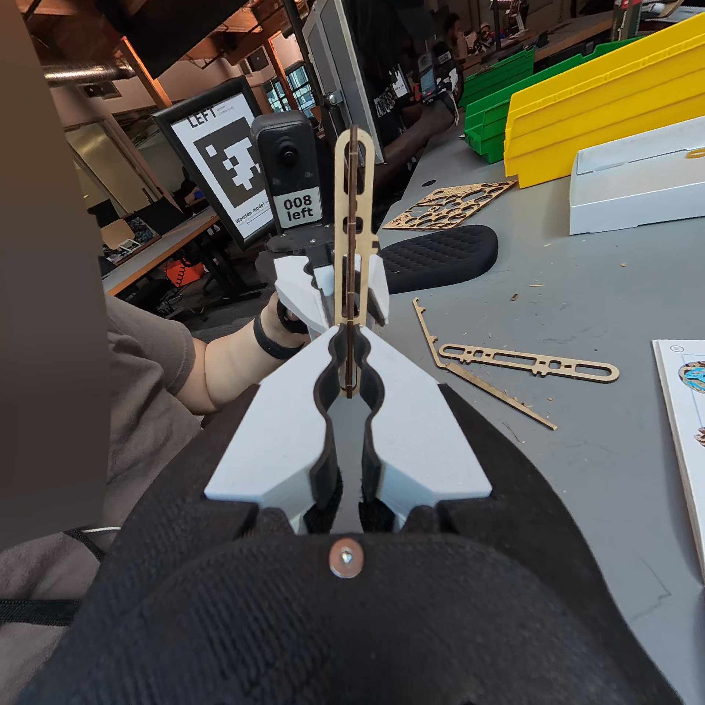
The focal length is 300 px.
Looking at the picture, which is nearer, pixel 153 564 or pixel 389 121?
pixel 153 564

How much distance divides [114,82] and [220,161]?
6795 mm

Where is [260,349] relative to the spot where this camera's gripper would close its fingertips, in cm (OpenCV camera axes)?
(-11.0, 0.9, 20.7)

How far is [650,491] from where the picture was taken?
6.08 inches

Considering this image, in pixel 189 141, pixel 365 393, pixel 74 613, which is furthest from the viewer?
pixel 189 141

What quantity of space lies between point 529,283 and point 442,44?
1.087 m

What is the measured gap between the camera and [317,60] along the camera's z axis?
70.3 centimetres

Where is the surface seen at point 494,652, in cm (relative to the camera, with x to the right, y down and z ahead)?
(1.9, 4.1, 4.1)

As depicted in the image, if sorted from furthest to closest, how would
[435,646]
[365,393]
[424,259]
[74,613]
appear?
[424,259]
[74,613]
[365,393]
[435,646]

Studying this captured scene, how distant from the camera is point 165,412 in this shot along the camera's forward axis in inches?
11.87

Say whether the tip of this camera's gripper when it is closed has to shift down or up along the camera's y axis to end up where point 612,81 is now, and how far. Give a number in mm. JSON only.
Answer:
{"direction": "up", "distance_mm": 319}

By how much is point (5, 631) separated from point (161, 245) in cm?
253.7

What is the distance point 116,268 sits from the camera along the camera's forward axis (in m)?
2.230

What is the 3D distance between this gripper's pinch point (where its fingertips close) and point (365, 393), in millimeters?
55

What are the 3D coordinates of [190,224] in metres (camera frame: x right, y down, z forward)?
(-1.314, -1.037, 2.397)

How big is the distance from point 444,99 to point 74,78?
590.5 centimetres

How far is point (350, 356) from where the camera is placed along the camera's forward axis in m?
0.143

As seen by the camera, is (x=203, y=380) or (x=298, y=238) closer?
(x=298, y=238)

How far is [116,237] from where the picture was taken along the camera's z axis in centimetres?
331.3

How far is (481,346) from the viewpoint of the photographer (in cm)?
27.2

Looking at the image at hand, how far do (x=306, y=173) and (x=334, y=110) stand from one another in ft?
2.039

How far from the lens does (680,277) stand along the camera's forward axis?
24.2 centimetres

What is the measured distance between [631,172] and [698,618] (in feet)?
1.584

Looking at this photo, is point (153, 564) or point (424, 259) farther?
point (424, 259)

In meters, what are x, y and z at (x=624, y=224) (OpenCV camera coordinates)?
(0.285, -0.134, 0.309)

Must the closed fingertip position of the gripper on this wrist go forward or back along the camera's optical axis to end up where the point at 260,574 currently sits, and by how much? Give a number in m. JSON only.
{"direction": "back", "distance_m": 0.105}

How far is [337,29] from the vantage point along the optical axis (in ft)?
1.890
